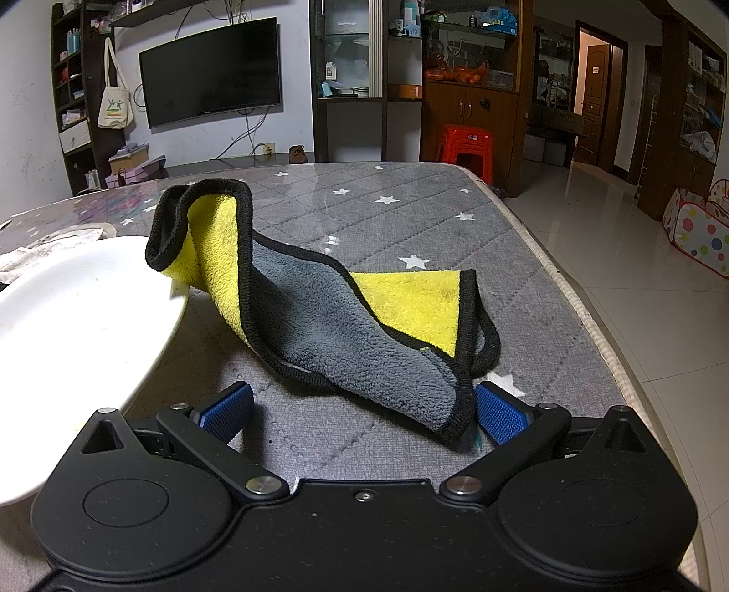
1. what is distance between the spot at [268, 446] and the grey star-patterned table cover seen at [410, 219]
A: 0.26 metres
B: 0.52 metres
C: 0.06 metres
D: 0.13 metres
A
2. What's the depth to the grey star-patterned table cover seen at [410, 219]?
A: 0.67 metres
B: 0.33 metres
B
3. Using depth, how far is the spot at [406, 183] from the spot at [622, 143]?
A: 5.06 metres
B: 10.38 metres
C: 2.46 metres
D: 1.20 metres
A
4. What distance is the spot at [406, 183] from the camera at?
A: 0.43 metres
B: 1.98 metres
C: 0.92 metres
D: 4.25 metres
A
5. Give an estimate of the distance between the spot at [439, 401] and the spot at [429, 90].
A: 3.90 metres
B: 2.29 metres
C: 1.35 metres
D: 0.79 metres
B
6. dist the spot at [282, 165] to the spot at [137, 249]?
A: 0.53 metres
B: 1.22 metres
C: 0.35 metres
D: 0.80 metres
C
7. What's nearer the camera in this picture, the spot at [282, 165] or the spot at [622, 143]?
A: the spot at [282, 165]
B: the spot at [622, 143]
A
